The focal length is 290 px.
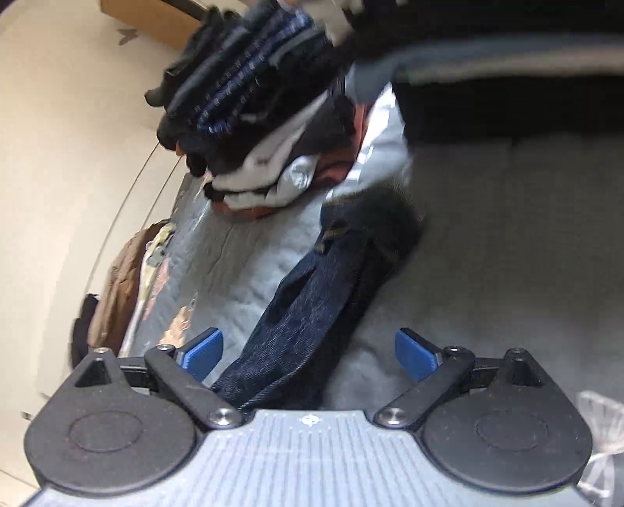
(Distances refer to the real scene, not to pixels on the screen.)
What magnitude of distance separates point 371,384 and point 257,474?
133 mm

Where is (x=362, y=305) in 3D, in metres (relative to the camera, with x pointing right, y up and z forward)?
(0.033, -0.027, 0.179)

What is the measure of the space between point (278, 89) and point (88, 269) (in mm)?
1450

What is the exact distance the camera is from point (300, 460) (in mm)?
43

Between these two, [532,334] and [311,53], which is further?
[311,53]

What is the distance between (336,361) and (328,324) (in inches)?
1.30

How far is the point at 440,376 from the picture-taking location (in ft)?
0.235

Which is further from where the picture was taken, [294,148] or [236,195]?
[236,195]

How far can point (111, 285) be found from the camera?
99.1 cm

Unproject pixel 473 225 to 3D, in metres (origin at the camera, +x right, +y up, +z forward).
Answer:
(0.093, 0.022, 0.146)

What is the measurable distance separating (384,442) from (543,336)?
0.100 metres

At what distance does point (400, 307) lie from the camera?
6.52 inches

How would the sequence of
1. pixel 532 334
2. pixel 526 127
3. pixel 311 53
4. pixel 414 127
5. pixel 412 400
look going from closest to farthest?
pixel 412 400 → pixel 532 334 → pixel 526 127 → pixel 414 127 → pixel 311 53

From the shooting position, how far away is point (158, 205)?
1.350 meters

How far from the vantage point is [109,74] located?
1.132m

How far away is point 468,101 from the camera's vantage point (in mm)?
139

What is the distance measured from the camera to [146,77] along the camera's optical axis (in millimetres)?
1254

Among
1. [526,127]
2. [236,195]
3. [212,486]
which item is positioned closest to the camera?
[212,486]

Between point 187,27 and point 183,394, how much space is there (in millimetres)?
1729

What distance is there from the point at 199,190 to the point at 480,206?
109.9 cm

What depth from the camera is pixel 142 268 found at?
1.055 meters

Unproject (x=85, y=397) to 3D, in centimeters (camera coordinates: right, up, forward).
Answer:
(-5.3, -3.2, 4.8)

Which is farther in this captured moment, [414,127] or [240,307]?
[240,307]
